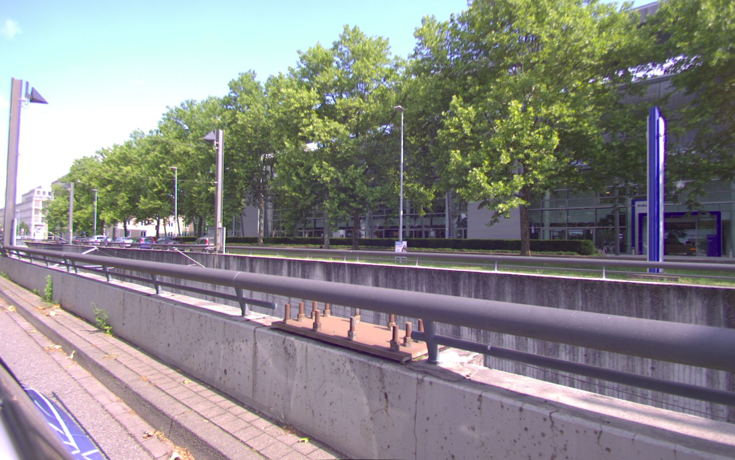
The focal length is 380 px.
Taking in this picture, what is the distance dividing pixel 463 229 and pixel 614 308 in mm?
38939

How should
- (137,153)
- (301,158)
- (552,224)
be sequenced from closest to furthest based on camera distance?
(301,158), (552,224), (137,153)

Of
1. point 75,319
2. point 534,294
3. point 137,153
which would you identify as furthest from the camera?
point 137,153

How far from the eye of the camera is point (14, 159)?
13.2 m

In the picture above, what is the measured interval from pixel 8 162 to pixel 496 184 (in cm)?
1853

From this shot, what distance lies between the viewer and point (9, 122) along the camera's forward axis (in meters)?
13.1

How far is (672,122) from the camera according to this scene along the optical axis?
13981 mm

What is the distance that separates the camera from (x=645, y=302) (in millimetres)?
7605

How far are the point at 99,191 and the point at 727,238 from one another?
83.5 m

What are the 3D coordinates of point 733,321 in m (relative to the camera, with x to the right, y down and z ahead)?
(6.56, 1.59, 6.74)

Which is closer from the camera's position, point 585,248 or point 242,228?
point 585,248

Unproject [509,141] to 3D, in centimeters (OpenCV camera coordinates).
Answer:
(676, -386, 1748)

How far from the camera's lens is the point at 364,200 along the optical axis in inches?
1038

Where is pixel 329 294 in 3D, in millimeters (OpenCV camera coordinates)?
(-1130, 2264, 13470)

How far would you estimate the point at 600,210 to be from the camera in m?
38.3

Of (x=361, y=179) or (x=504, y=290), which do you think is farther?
(x=361, y=179)

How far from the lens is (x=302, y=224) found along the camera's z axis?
111 ft

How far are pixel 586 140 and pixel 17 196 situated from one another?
26.4m

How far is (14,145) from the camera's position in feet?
43.2

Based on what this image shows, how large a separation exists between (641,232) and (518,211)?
1026 inches

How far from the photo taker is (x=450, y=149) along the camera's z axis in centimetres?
2202

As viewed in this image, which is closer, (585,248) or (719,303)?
(719,303)

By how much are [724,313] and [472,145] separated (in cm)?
1583
